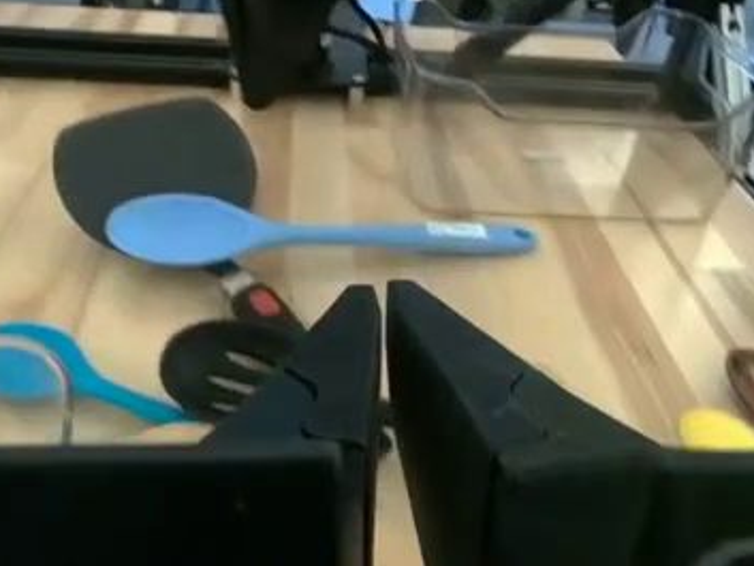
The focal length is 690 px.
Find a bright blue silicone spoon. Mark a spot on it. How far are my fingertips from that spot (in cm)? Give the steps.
Where the fingertips would meet: at (387, 315), depth ≈ 11.0 cm
Bright blue silicone spoon: at (178, 229), depth ≈ 41.5 cm
Forward = object depth − fingertip depth = 41.5 − 11.0 = 30.5 cm
Right of the fingertips ≈ -9.7 cm
Down from the fingertips ≈ 0.2 cm
Distance = √(forward² + right² + down²) = √(30.5² + (-9.7)² + 0.2²) = 32.0 cm
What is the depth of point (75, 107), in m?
0.585
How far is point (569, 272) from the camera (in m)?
0.448
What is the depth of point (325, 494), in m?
0.035
